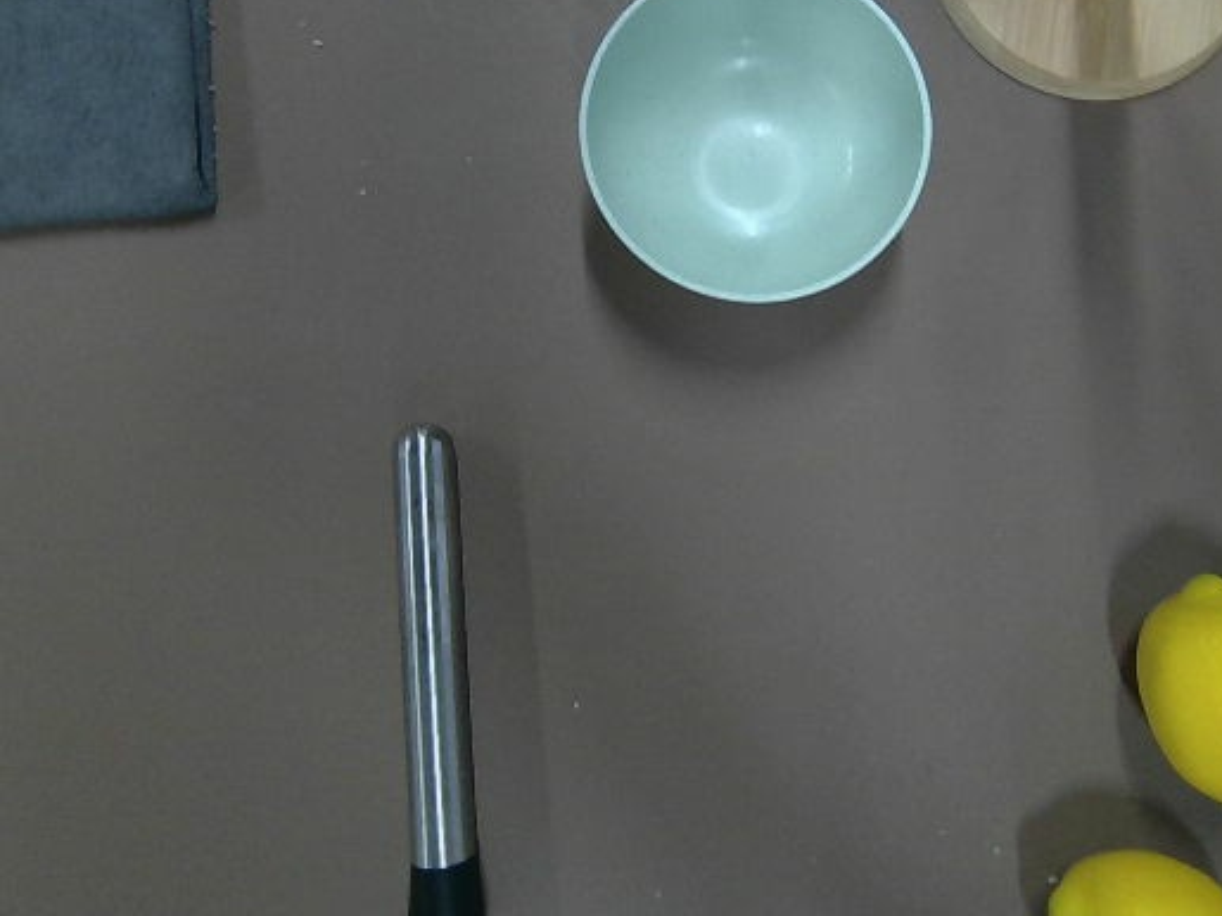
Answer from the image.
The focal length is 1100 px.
I'm curious how wide the pale-green bowl is. Reply in plain English. It measures about 5.2 inches.
